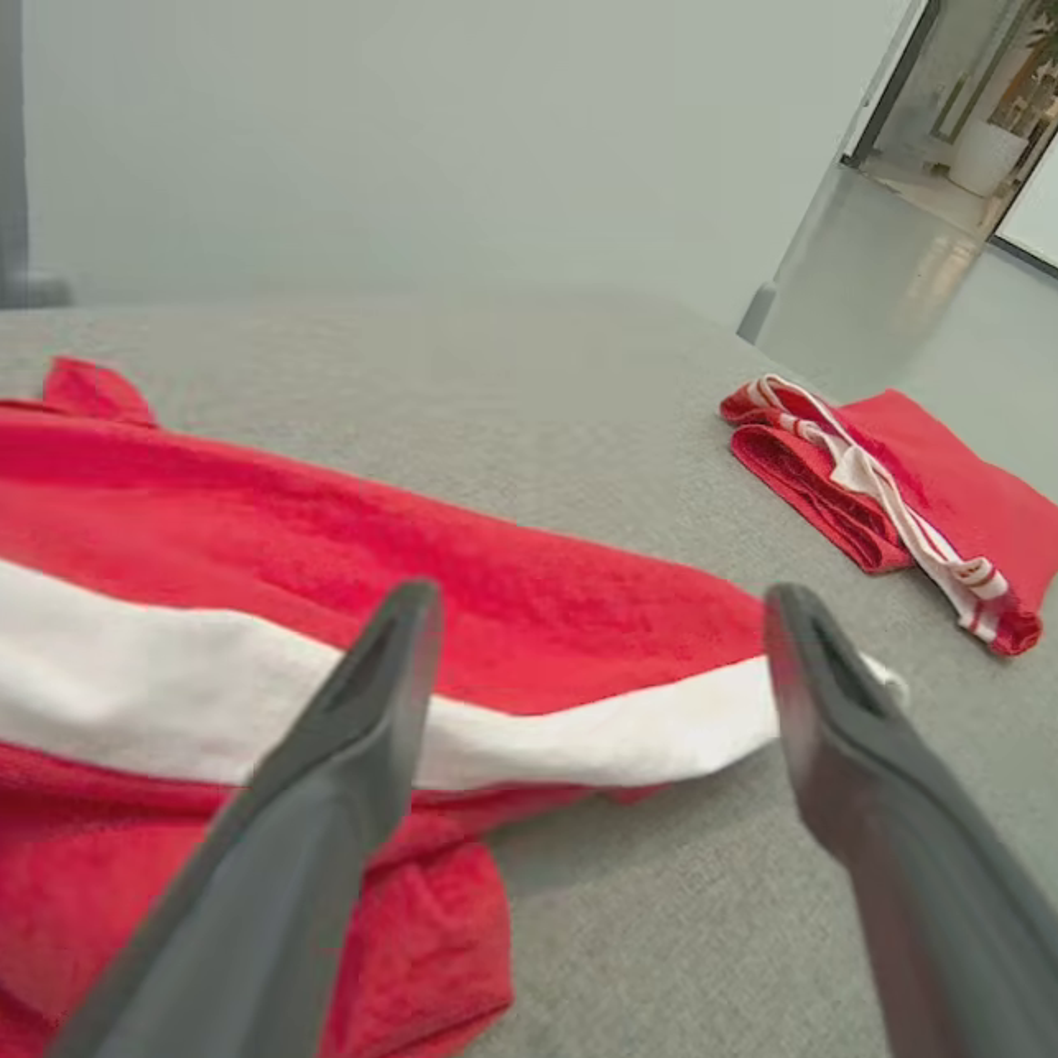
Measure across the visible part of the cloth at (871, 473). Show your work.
Real size ≈ 18.5 cm
Edges: (747, 383), (1042, 596)
Apparent size = √((1042 - 747)² + (596 - 383)²) = 364 px
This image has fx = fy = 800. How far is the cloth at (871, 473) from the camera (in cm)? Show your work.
Distance = focal length · real size / apparent size = 800 · 18.5 / 364 = 40.7 cm
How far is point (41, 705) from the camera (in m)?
0.104
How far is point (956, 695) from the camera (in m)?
0.337
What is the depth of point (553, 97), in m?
0.764
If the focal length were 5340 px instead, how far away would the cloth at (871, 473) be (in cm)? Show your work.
Distance = focal length · real size / apparent size = 5340 · 18.5 / 364 = 271.4 cm
